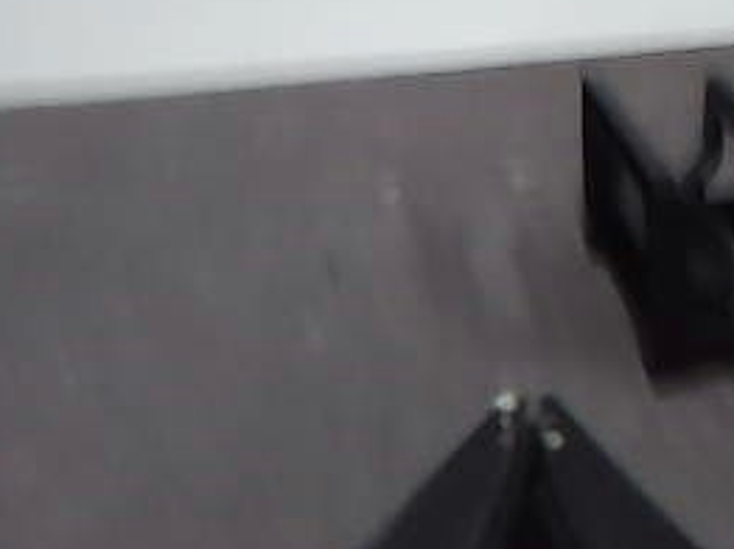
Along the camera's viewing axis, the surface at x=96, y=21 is 774 mm out.
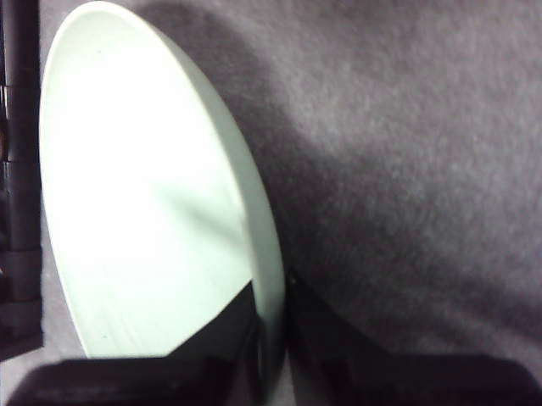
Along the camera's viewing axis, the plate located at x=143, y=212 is 203 mm out.
